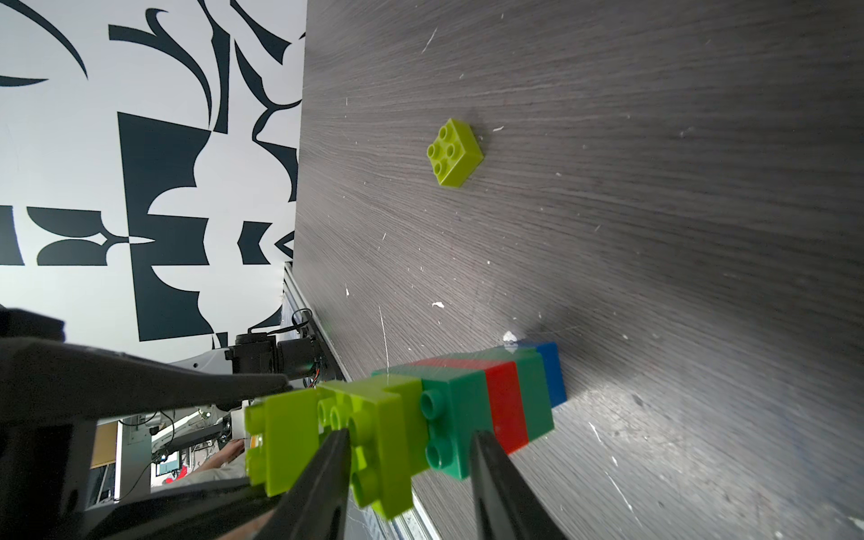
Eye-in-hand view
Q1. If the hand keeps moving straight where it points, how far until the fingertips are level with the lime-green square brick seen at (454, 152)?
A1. Approximately 162 millimetres.

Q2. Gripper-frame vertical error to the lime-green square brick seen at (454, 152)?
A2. 63 millimetres up.

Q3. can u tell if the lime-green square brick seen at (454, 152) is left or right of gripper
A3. Right.

